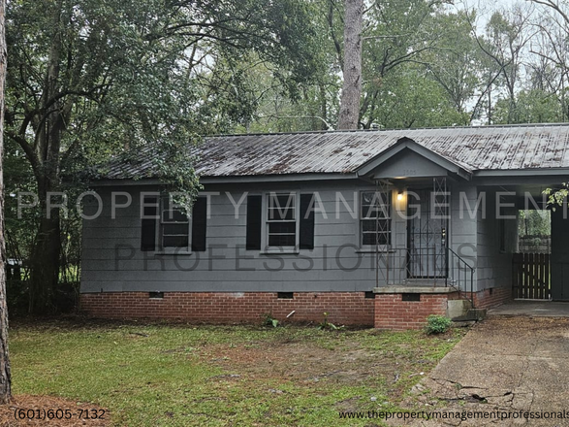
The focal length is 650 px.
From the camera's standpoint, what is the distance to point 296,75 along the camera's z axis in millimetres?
17981

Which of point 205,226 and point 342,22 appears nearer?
point 205,226

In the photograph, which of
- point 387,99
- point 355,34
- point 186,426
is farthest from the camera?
point 387,99

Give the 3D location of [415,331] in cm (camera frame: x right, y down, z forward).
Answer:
(234, 210, 1150)

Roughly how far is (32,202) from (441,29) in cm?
2111

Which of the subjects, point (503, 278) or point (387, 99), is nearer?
point (503, 278)

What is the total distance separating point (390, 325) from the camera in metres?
11.9

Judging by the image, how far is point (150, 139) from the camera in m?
13.5

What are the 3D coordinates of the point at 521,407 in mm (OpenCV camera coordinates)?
(2421, 1979, 6576)

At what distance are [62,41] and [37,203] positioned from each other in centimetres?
373

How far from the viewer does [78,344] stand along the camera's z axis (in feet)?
37.8

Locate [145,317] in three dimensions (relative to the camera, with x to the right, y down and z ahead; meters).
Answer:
(-3.17, 2.38, 14.83)

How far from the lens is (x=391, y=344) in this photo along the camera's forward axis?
10425mm

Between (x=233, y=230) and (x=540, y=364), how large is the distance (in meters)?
7.73

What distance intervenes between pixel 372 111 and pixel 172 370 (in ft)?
71.4

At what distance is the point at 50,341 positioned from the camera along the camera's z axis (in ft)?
38.8

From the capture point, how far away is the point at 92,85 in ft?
46.9

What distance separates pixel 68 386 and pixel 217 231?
22.2 feet

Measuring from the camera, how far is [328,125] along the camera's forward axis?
96.2ft

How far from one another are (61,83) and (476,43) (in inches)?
978

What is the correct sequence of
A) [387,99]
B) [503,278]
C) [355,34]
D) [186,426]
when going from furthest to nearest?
[387,99] → [355,34] → [503,278] → [186,426]

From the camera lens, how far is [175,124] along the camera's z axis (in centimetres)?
1345

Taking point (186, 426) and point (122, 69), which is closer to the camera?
point (186, 426)
